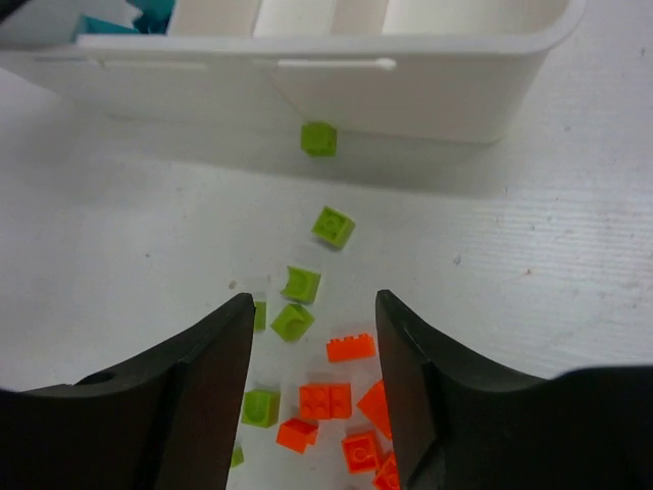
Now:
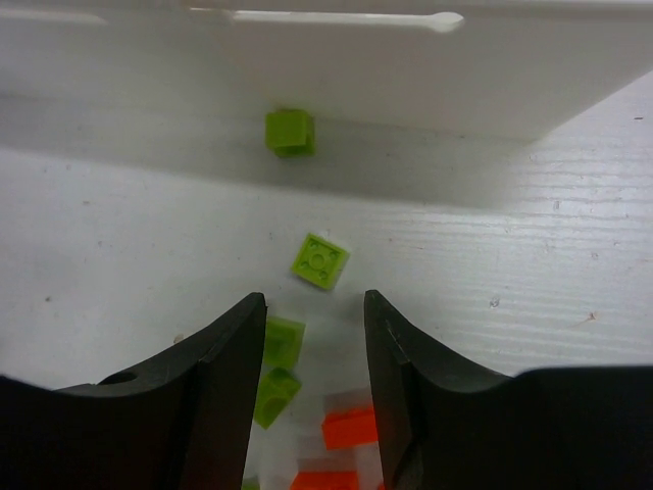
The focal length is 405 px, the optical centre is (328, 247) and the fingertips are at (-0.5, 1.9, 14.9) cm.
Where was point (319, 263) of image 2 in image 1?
[331, 227]
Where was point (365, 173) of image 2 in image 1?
[371, 168]
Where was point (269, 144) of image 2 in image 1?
[303, 147]
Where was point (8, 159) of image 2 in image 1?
[130, 161]
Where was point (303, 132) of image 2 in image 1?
[326, 139]
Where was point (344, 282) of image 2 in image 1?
[350, 244]
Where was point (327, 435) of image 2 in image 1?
[329, 351]
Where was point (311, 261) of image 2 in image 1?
[326, 226]
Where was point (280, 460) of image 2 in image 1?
[296, 372]
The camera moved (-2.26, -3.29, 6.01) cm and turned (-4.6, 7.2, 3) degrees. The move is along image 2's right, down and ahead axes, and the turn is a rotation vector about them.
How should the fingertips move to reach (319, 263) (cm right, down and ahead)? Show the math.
Same point in image 1: (331, 227)
Lens distortion: small
Without the rotation = (331, 227) rotated by (4.6, -7.2, -3) degrees = (278, 195)
Parallax in y = 195 - 263 = -68 px
Pixels from centre = 195 - 247 = -52 px
Depth = (focal length × move down - pixels from centre × move ahead) / parallax = (405 × (-3.29) - (-52) × 6.01) / (-68) = (-1332.45 - (-312.52)) / (-68) = -1019.93 / (-68) = 15.0 cm
Right of the camera = (x - centre x) × depth / focal length = (319 - 328) × 15.0 / 405 = -0.3 cm
Down from the camera = (y - centre y) × depth / focal length = (263 - 247) × 15.0 / 405 = 0.6 cm
From the fingertips = (right, down, depth) - fingertips = (-0.3, 0.6, 15.0) - (-0.5, 1.9, 14.9) = (0.2, -1.3, 0.1) cm
Between the fingers? maybe
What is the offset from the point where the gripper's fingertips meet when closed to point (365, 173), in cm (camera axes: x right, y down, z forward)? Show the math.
Same point in image 1: (371, 168)
Lens distortion: small
Without the rotation = (371, 168) rotated by (4.6, -7.2, -3) degrees = (315, 133)
Parallax in x = 315 - 365 = -50 px
Pixels from centre = 315 - 328 = -13 px
Depth = (focal length × move right - pixels from centre × move ahead) / parallax = (405 × (-2.26) - (-13) × 6.01) / (-50) = (-915.3 - (-78.13)) / (-50) = -837.17 / (-50) = 16.7 cm
Right of the camera = (x - centre x) × depth / focal length = (365 - 328) × 16.7 / 405 = 1.5 cm
Down from the camera = (y - centre y) × depth / focal length = (173 - 247) × 16.7 / 405 = -3.1 cm
From the fingertips = (right, down, depth) - fingertips = (1.5, -3.1, 16.7) - (-0.5, 1.9, 14.9) = (2.0, -5.0, 1.8) cm
Between the fingers? no
